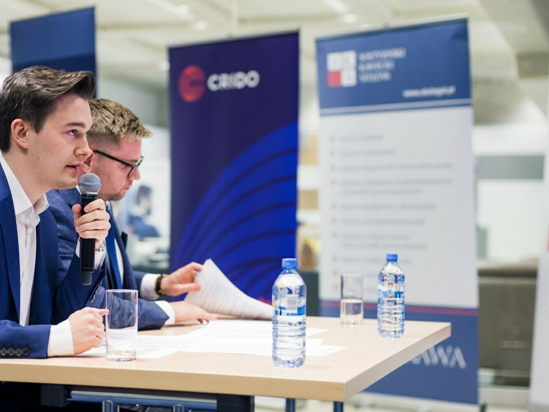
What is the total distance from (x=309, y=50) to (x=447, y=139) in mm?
3772

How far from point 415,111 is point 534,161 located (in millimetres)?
1312

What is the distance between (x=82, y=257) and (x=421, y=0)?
5.03 metres

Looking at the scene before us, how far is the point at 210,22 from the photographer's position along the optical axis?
7.04 meters

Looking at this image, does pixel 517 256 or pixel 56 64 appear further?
pixel 517 256

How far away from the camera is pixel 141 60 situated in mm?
8169

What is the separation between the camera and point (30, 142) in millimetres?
1694

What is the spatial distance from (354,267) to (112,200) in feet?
7.76

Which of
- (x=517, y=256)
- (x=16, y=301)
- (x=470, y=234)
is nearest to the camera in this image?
(x=16, y=301)

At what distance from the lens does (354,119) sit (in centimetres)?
443

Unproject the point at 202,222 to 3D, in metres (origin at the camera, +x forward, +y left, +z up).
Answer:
(4.20, 0.39, -0.09)

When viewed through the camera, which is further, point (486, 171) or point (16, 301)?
point (486, 171)

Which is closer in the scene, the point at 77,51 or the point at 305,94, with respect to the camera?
the point at 77,51

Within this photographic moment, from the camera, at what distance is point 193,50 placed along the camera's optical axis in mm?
4314

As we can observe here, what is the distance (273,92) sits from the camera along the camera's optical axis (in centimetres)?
403

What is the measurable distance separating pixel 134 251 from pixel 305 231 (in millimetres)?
1948

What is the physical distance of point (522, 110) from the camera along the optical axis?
5.10 metres

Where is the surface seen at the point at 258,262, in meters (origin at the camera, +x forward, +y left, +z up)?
(4.03, 0.08, -0.30)

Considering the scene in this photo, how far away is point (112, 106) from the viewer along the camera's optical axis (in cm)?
227

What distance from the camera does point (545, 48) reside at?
15.9ft

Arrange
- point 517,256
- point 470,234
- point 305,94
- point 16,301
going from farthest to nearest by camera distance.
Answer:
point 305,94
point 517,256
point 470,234
point 16,301

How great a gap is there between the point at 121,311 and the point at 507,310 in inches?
154

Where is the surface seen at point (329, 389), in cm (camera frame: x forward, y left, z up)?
(124, -9, -29)
